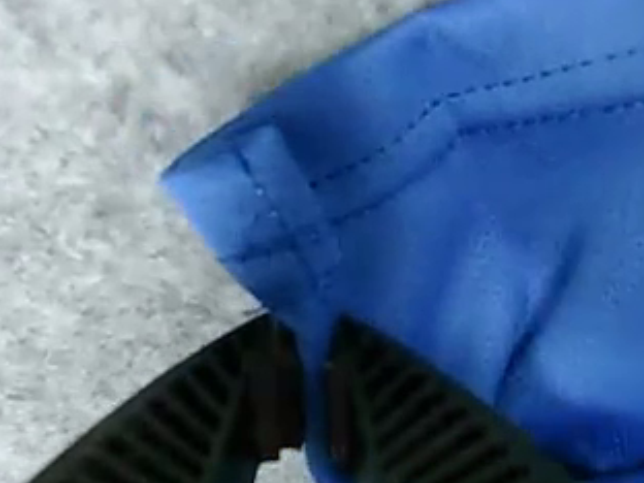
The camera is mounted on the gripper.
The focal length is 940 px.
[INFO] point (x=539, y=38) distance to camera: 12.4 cm.
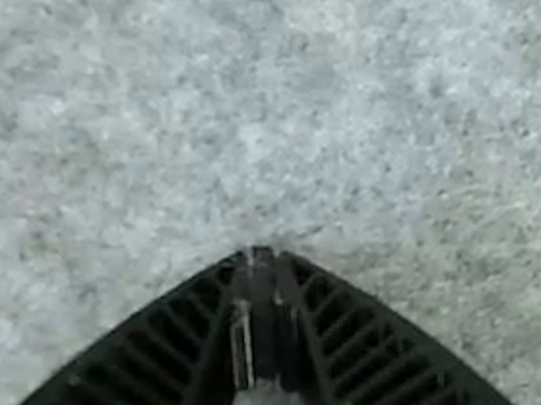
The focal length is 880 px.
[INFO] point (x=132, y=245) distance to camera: 15.6 cm.
